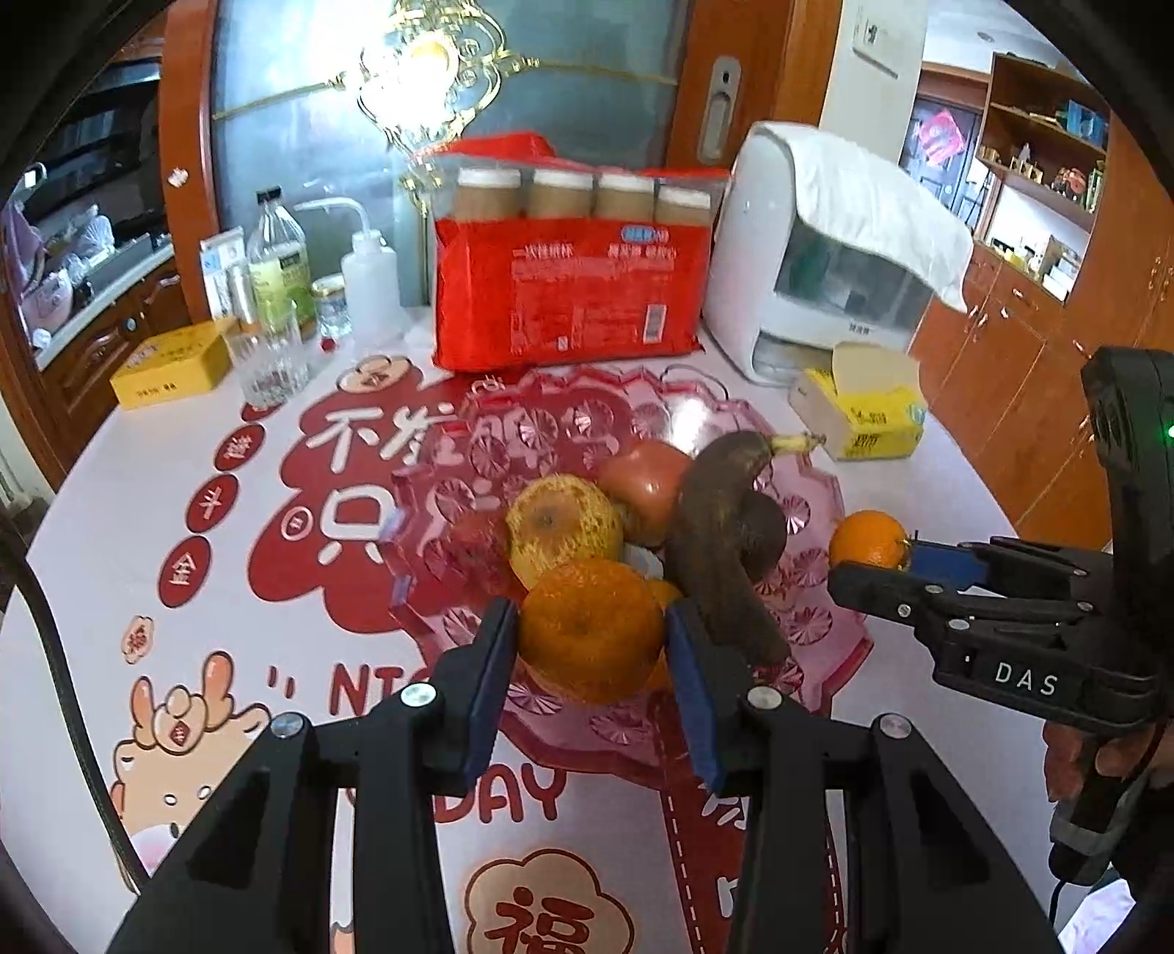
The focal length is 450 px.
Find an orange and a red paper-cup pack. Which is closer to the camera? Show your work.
Orange: pixel (591, 632), depth ≈ 10.9 cm
Red paper-cup pack: pixel (573, 294), depth ≈ 38.9 cm
Depths: 10.9 < 38.9
Closer: orange
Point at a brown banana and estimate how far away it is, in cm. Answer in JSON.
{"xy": [723, 529], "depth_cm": 21.6}
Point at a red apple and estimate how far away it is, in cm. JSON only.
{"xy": [650, 481], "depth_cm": 26.8}
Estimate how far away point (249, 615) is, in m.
0.227
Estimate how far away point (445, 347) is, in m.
0.398
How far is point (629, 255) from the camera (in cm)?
37.8
